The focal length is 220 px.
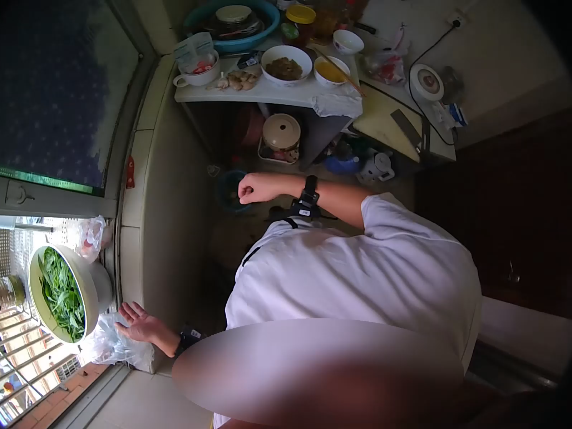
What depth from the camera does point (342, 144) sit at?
119.1 cm

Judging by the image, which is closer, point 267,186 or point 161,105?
point 267,186

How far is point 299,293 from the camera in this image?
10.61 inches

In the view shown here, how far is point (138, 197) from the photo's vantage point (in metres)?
0.508

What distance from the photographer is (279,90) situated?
0.571 metres

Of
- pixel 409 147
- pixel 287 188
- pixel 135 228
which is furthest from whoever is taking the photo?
pixel 409 147

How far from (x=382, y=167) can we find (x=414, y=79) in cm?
58.2

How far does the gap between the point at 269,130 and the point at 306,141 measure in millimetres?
231

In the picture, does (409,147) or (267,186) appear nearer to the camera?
(267,186)

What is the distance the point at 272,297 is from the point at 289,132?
3.385ft

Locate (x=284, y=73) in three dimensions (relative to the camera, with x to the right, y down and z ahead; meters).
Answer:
(0.004, -0.415, 0.549)

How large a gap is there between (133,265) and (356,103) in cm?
83.4

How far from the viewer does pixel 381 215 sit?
31.3 centimetres

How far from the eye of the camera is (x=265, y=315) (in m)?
0.294

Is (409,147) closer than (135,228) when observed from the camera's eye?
No

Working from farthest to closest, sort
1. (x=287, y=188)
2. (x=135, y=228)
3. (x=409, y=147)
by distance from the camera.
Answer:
(x=409, y=147), (x=135, y=228), (x=287, y=188)

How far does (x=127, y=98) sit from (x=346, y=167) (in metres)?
1.202

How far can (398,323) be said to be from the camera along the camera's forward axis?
16.6cm

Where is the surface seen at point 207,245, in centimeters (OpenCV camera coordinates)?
(-46.7, 18.9, 124.9)

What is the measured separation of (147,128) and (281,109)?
972mm

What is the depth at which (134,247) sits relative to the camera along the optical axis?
50.1 cm

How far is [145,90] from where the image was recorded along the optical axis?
0.504 m

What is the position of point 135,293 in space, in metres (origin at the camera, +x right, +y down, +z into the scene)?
(-0.426, 0.227, 0.488)
